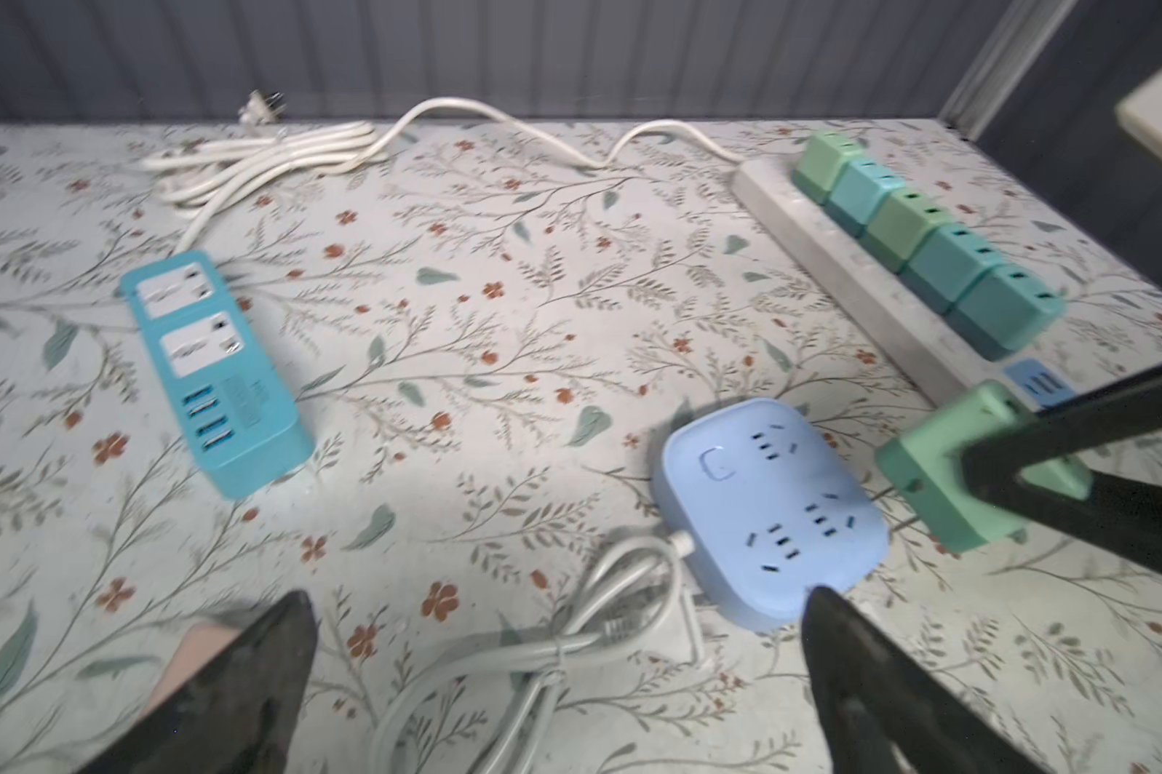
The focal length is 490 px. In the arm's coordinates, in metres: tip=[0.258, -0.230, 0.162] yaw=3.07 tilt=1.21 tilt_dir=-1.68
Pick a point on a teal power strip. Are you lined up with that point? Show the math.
Teal power strip: pixel (233, 408)
Going straight down, the gripper lands at: (517, 730)
Offset right in the image ≈ -0.152 m
Offset up in the image ≈ 0.122 m
Image right, in the arm's axes = (cos(yaw), sin(yaw)) = (cos(3.07), sin(3.07)) = (-0.997, 0.072)
Image up, in the arm's axes = (-sin(yaw), cos(yaw)) = (-0.072, -0.997)
Move = offset right × image right + offset up × image up = -0.152 × (-0.997, 0.072) + 0.122 × (-0.072, -0.997) = (0.143, -0.133) m
Goal = tip + move = (0.258, -0.230) + (0.143, -0.133) = (0.401, -0.363) m
Length of the move = √(0.143² + (-0.133)²) = 0.195 m
Lined up (within 0.02 m)? 0.195 ≥ 0.02, so no
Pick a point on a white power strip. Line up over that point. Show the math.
White power strip: pixel (908, 329)
Going straight down, the gripper lands at: (517, 730)
Offset right in the image ≈ 0.263 m
Offset up in the image ≈ 0.206 m
Image right, in the arm's axes = (cos(yaw), sin(yaw)) = (cos(3.07), sin(3.07)) = (-0.997, 0.072)
Image up, in the arm's axes = (-sin(yaw), cos(yaw)) = (-0.072, -0.997)
Move = offset right × image right + offset up × image up = 0.263 × (-0.997, 0.072) + 0.206 × (-0.072, -0.997) = (-0.277, -0.186) m
Goal = tip + move = (0.258, -0.230) + (-0.277, -0.186) = (-0.019, -0.416) m
Length of the move = √((-0.277)² + (-0.186)²) = 0.334 m
Lined up to begin with (within 0.02 m)? 0.334 ≥ 0.02, so no
